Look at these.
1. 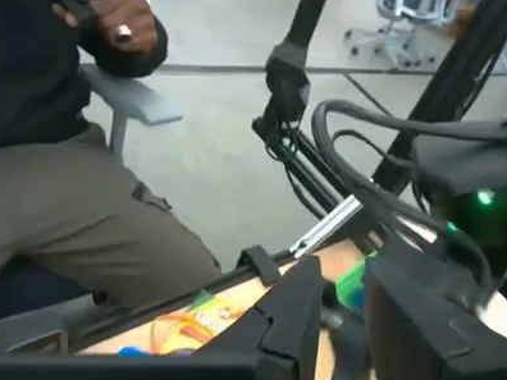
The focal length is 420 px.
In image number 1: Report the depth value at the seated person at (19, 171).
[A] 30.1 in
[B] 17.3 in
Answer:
A
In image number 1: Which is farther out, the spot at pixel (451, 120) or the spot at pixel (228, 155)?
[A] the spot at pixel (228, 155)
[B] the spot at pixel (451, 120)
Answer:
A
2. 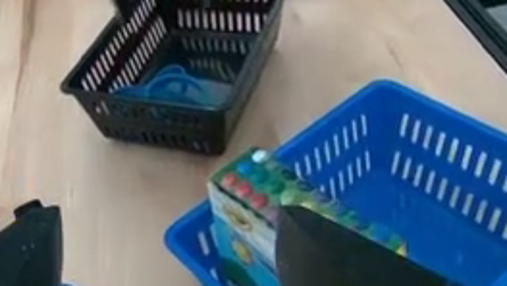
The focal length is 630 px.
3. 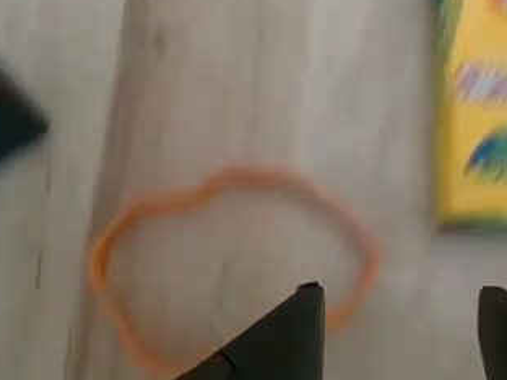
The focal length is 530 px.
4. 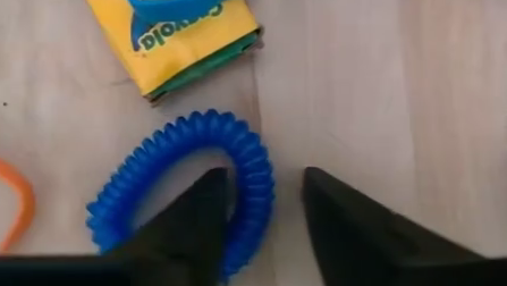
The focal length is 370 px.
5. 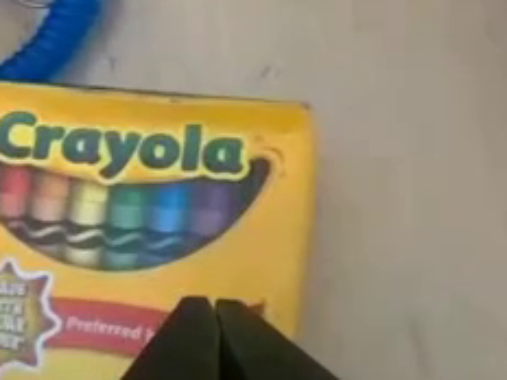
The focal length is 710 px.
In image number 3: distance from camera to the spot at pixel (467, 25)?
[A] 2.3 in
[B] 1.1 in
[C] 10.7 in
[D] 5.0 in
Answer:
D
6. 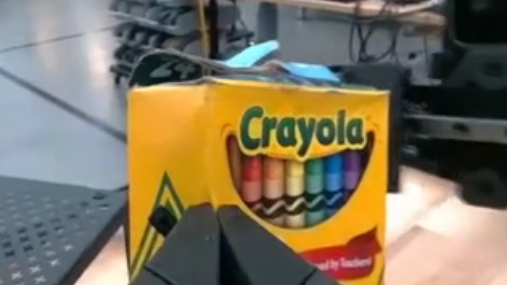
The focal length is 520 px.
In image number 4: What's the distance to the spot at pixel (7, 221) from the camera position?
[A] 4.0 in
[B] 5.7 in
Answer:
A
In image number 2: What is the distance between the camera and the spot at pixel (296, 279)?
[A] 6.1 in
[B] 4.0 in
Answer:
B
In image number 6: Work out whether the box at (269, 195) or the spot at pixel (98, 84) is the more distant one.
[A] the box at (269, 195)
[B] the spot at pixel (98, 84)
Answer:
B
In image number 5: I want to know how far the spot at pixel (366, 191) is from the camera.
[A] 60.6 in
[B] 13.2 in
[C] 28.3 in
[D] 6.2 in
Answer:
D
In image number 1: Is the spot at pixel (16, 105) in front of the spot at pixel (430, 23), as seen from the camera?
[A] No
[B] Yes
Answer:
B
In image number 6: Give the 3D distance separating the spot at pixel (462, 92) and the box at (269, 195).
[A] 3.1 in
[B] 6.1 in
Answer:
B
